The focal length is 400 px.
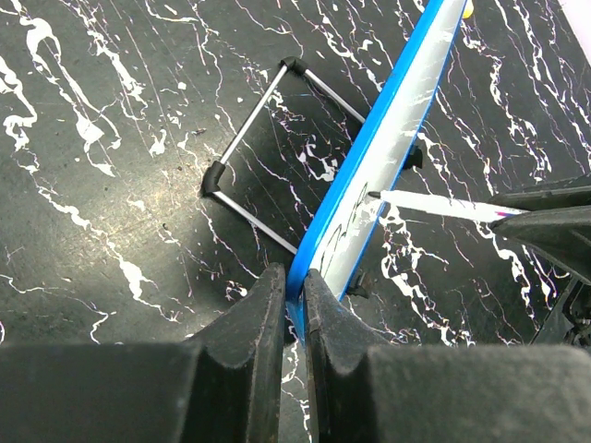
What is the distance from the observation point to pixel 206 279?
12.16 inches

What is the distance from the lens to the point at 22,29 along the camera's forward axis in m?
0.275

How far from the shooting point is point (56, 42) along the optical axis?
0.283m

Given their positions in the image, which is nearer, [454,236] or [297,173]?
[297,173]

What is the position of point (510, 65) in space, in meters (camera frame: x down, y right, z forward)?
(-0.207, 0.286, 0.525)

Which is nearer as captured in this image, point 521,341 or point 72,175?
point 72,175

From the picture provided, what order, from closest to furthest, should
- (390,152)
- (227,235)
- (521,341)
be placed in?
1. (390,152)
2. (227,235)
3. (521,341)

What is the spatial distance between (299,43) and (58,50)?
20.2cm

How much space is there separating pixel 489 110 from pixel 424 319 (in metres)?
0.279

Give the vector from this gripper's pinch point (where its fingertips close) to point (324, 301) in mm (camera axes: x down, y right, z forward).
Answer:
(2, 9, -45)

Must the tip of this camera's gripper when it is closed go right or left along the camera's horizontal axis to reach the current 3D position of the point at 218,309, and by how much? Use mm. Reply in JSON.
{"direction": "left", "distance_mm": 59}

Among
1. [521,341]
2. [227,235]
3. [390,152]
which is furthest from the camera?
[521,341]

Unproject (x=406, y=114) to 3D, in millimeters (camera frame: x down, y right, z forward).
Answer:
(-55, 58, 206)

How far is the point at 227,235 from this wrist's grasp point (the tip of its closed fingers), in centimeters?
18.0

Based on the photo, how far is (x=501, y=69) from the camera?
515 mm

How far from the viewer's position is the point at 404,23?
1.459ft

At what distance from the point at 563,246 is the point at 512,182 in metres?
0.302

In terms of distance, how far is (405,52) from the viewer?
0.169 metres

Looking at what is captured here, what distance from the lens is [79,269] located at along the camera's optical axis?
27.1 cm

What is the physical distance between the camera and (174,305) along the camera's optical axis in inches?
11.63

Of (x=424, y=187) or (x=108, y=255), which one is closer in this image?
(x=108, y=255)

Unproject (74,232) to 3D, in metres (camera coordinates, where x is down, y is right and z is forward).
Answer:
(0.007, -0.151, 0.273)

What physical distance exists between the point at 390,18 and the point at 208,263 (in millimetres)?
331

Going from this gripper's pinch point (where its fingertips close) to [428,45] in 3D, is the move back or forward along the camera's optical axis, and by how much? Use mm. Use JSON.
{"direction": "forward", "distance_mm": 32}

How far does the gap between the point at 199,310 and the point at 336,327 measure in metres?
0.236

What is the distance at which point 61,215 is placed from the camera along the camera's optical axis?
270 millimetres

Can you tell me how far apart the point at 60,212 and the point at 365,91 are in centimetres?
29.5
